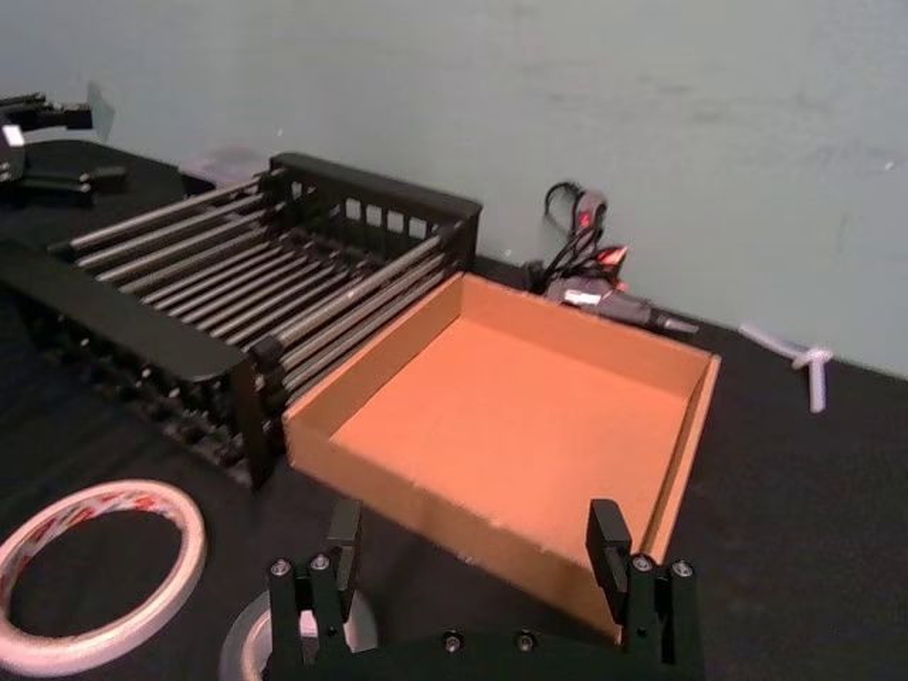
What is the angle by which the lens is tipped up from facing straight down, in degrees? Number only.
56

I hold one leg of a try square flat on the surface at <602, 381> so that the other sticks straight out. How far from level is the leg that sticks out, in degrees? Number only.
88

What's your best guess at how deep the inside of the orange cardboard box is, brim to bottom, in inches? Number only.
1.5

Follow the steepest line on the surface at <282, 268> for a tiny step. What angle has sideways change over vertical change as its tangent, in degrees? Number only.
89

